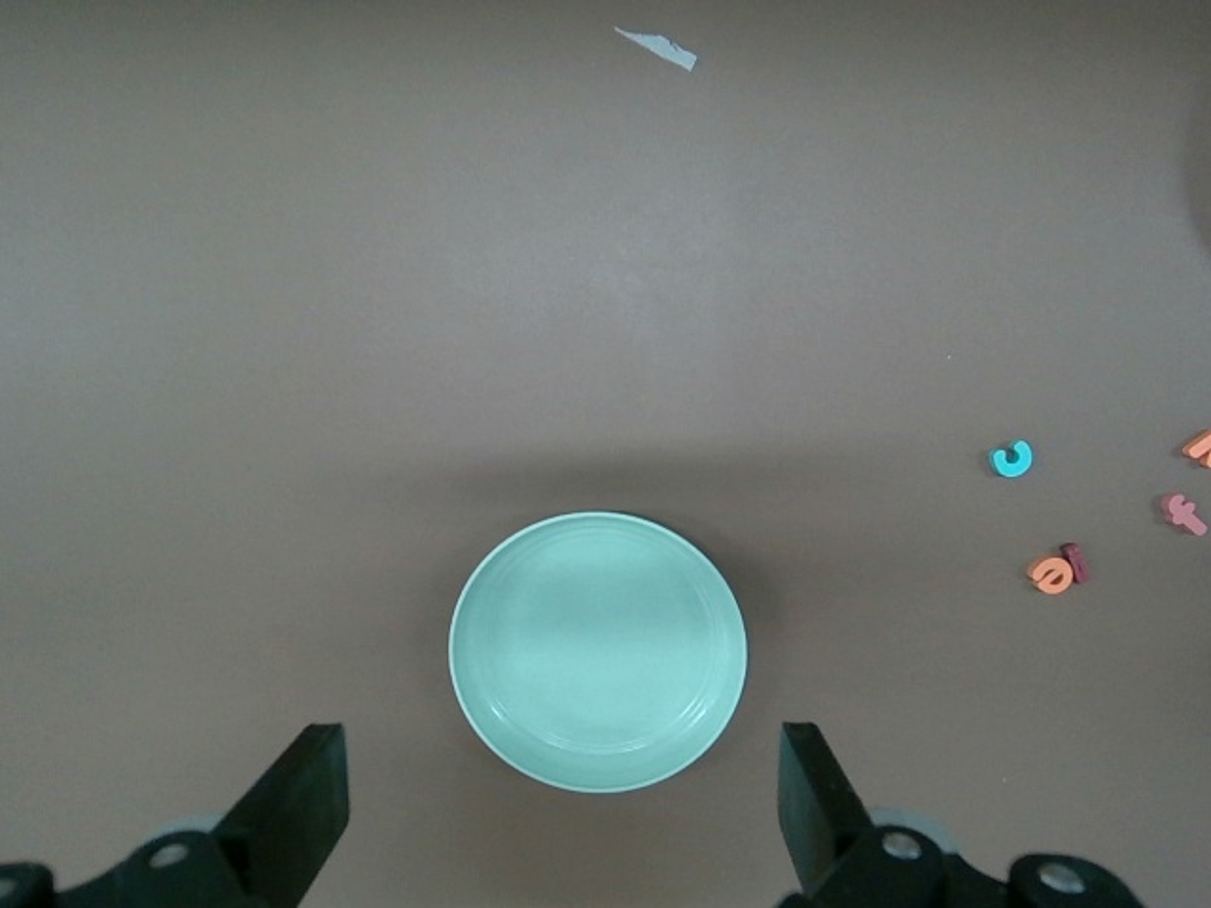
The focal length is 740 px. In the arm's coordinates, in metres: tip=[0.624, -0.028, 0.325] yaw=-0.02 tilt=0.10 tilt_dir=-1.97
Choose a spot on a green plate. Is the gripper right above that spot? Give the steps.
Green plate: at (598, 653)
Where the gripper would land: (613, 467)
Gap right in the picture ≈ -0.013 m
Gap up in the picture ≈ -0.129 m
Picture right, in the arm's axes = (cos(yaw), sin(yaw)) = (cos(-0.02), sin(-0.02)) = (1.000, -0.020)
Picture up, in the arm's axes = (-sin(yaw), cos(yaw)) = (0.020, 1.000)
Move = gap right · picture right + gap up · picture up = -0.013 · (1.000, -0.020) + (-0.129) · (0.020, 1.000) = (-0.016, -0.129) m
Target = tip + move = (0.624, -0.028) + (-0.016, -0.129) = (0.608, -0.157) m
Length of the move = √((-0.016)² + (-0.129)²) = 0.130 m
Lined up (within 0.02 m)? 0.130 ≥ 0.02, so no
